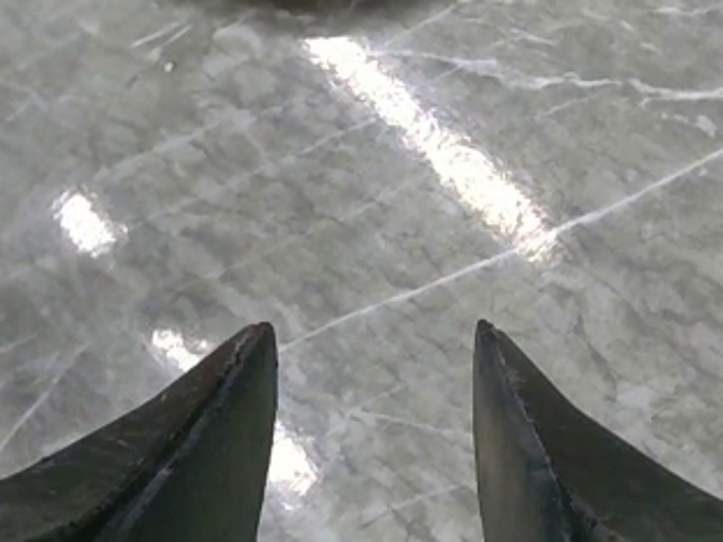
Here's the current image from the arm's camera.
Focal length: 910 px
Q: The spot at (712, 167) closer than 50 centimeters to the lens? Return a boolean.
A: true
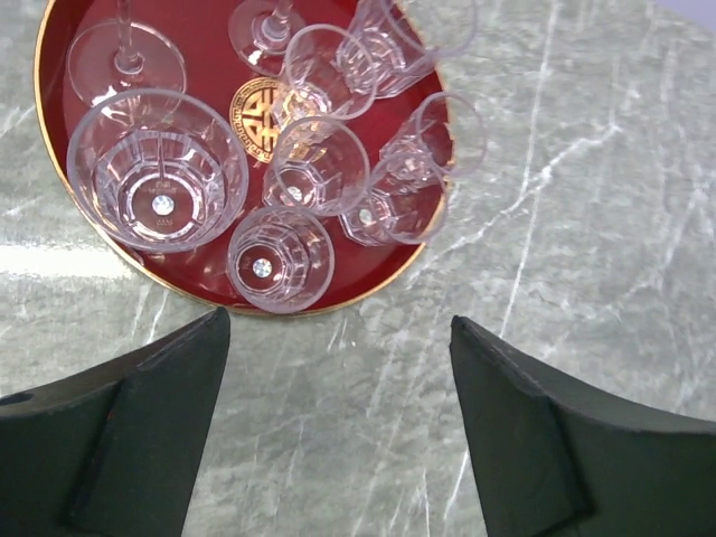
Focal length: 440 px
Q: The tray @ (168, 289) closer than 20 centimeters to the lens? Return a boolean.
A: false
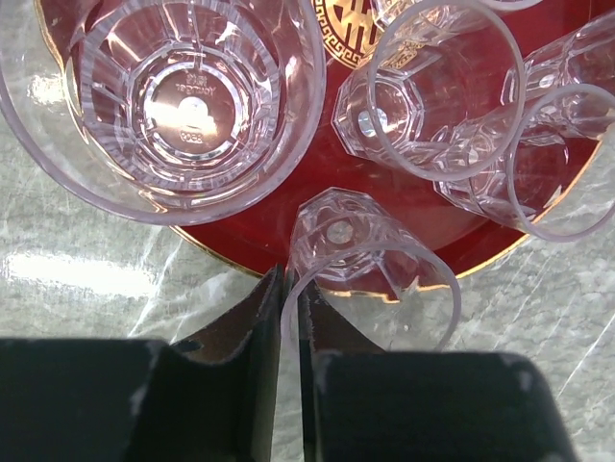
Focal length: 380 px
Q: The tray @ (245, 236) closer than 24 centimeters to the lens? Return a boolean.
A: true
